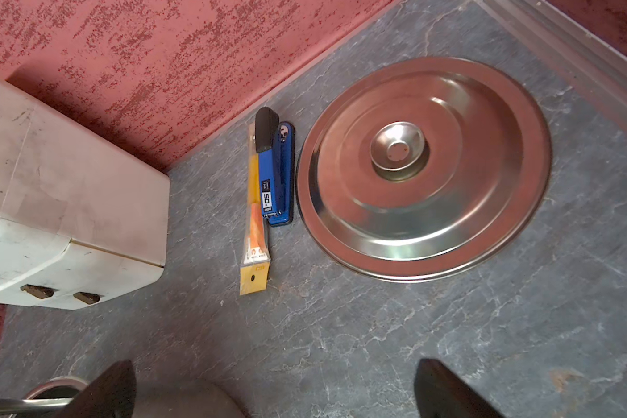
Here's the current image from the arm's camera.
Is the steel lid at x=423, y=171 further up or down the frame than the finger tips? Up
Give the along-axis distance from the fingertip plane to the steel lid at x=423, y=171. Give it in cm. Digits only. 23.8
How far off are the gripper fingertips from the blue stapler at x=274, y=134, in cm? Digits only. 34.3
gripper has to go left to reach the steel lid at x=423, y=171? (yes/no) No
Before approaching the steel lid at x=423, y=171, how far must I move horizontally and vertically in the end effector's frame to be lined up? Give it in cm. 15.8 right and 2.2 down
